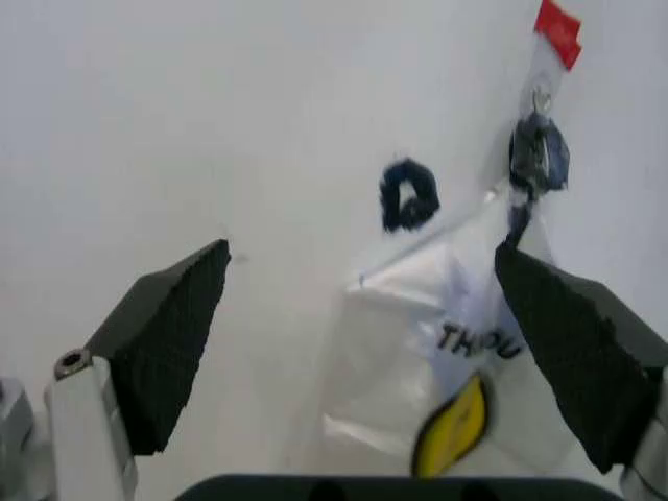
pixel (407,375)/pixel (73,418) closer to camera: Pixel (73,418)
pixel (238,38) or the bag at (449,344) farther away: The bag at (449,344)
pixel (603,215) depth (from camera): 387 mm
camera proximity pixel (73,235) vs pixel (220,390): Pixel (73,235)
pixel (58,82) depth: 229 mm
